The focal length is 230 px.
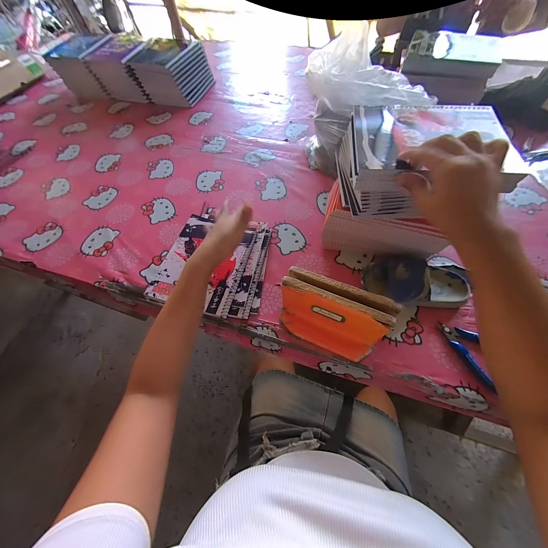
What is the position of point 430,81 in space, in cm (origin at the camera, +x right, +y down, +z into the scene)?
(40.8, -50.3, 60.4)

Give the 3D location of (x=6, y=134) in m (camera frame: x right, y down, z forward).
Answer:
(-0.891, -0.467, 0.773)

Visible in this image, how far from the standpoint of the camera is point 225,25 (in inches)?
65.58

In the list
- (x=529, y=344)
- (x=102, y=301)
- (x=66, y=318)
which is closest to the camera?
(x=529, y=344)

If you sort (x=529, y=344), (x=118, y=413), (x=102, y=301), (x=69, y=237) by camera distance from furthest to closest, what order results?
(x=102, y=301), (x=69, y=237), (x=118, y=413), (x=529, y=344)

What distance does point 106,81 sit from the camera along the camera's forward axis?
2.669 ft

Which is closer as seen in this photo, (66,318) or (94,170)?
(94,170)

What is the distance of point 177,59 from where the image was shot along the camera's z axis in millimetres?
718

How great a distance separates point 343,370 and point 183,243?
0.390m

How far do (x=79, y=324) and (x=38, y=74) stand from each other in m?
1.172

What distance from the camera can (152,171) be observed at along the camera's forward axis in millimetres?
636

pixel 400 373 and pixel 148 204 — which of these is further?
pixel 148 204

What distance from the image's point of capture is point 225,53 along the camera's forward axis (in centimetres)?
99.0

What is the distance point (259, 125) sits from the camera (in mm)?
721

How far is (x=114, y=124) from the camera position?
0.773m

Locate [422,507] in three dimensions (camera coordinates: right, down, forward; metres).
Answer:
(0.125, 0.196, 0.194)

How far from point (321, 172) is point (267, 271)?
0.320 meters

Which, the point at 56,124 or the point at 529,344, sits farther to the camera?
the point at 56,124

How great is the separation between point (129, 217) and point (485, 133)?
0.685 m

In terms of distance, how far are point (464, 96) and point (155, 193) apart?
0.832m

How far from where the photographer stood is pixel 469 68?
0.557 meters

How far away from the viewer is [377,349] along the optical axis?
375mm

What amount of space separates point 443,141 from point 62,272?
2.247 ft
